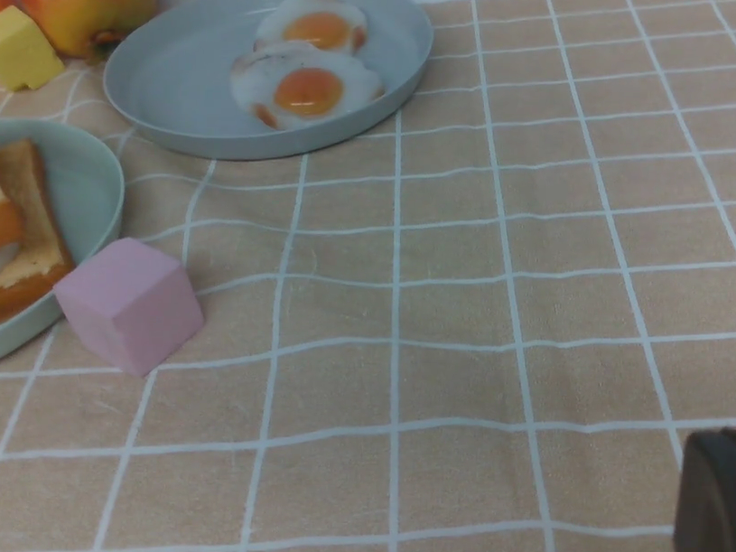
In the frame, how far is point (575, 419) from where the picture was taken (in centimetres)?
30.3

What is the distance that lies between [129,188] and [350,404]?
0.626ft

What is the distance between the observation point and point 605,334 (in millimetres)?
333

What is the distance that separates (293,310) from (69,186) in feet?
0.538

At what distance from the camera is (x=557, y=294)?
0.353m

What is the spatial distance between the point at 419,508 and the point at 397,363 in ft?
0.221

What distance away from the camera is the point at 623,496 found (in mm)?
277

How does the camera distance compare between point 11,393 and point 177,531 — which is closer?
point 177,531

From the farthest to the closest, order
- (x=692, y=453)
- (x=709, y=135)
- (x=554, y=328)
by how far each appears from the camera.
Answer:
(x=709, y=135)
(x=554, y=328)
(x=692, y=453)

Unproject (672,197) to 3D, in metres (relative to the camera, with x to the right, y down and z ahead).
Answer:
(0.148, -0.038, 0.395)

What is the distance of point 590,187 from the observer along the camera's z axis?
0.408 metres

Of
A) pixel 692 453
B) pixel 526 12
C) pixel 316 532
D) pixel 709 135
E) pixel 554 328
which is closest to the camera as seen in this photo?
pixel 692 453

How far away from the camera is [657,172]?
1.348 ft

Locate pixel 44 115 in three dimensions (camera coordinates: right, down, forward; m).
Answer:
(-0.195, -0.097, 0.505)

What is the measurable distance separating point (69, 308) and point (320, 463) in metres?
0.124

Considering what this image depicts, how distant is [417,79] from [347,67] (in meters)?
0.045

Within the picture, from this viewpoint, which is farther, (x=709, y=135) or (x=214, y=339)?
(x=709, y=135)

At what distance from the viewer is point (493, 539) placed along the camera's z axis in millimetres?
270

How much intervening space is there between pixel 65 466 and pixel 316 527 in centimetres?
10.2

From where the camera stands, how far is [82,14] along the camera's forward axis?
520 mm

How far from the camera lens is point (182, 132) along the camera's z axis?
1.467 feet

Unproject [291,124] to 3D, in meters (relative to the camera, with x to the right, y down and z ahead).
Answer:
(-0.043, -0.086, 0.466)

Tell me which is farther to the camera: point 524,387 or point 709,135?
point 709,135
